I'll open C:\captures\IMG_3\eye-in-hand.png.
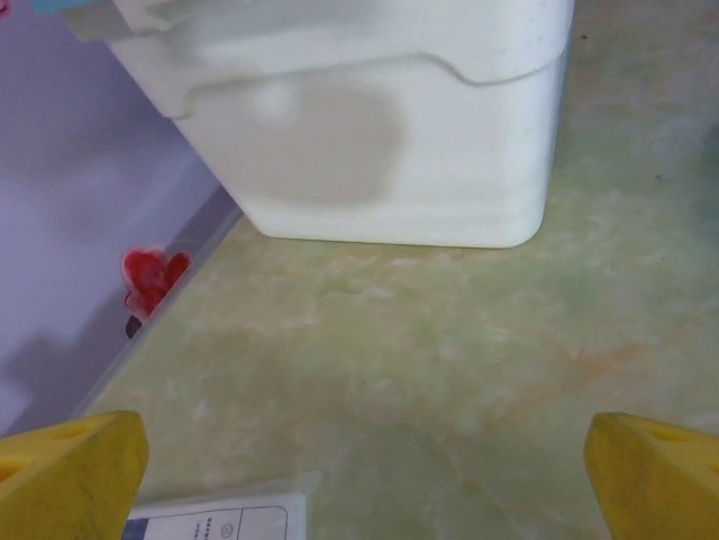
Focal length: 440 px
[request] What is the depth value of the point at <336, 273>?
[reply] approx. 26.7 centimetres
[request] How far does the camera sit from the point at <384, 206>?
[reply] approx. 23.6 centimetres
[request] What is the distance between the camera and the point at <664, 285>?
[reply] approx. 20.0 centimetres
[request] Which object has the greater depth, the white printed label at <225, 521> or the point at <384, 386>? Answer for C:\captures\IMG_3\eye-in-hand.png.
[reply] the point at <384, 386>
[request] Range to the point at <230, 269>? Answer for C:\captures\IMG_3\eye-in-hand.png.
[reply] approx. 30.1 centimetres
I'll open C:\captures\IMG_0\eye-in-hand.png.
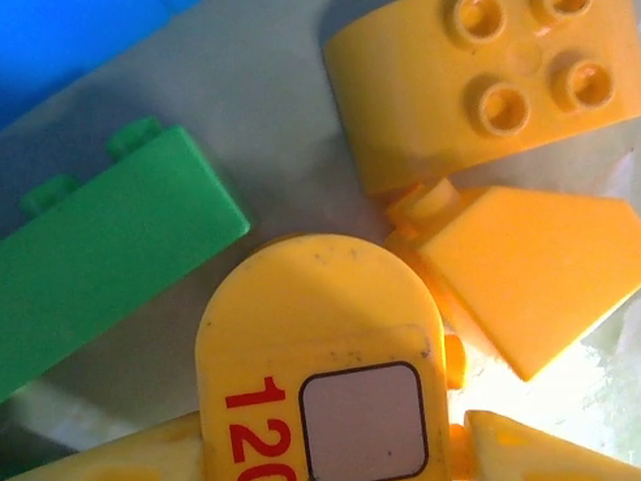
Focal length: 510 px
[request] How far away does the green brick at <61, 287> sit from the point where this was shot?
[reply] approx. 7.6 centimetres
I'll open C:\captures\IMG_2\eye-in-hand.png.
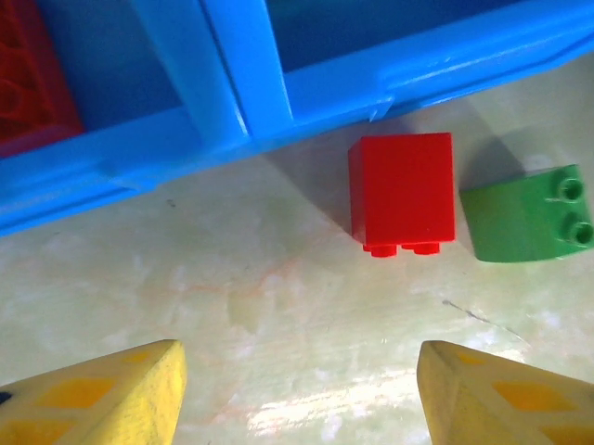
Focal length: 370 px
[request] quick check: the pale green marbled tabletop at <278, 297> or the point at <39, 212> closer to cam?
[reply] the point at <39, 212>
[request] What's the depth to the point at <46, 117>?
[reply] approx. 13.1 centimetres
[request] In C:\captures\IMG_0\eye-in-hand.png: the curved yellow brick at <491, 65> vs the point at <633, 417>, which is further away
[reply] the point at <633, 417>
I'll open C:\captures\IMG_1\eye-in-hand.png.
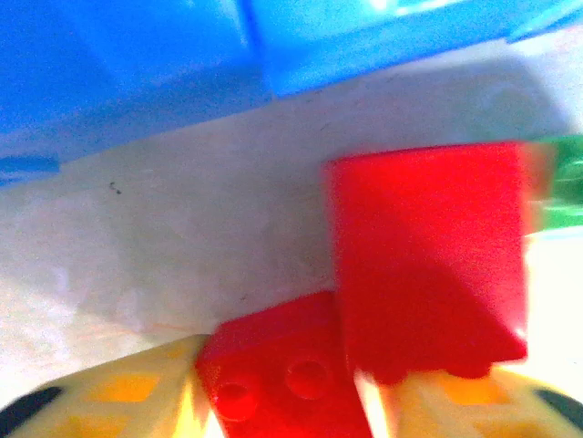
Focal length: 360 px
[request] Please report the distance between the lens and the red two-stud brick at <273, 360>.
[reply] approx. 7.3 centimetres
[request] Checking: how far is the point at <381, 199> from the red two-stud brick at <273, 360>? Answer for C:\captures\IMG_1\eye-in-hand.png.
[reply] approx. 3.9 centimetres
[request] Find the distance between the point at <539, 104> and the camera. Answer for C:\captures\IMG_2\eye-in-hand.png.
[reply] approx. 15.7 centimetres
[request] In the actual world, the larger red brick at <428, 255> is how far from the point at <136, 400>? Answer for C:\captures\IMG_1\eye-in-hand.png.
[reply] approx. 5.8 centimetres
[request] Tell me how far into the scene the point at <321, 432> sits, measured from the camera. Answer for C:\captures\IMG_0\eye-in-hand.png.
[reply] approx. 7.3 centimetres
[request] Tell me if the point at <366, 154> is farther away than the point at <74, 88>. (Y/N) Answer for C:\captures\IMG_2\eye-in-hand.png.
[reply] N
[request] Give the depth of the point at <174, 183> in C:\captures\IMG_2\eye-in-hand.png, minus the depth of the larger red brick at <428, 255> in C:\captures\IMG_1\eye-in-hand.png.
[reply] 9.7 centimetres
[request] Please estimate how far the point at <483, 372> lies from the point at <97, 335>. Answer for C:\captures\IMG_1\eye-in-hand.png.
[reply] approx. 9.3 centimetres
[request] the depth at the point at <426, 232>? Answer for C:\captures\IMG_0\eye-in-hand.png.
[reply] approx. 8.1 centimetres
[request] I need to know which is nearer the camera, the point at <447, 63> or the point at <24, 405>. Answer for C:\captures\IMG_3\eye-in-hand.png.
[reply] the point at <447, 63>
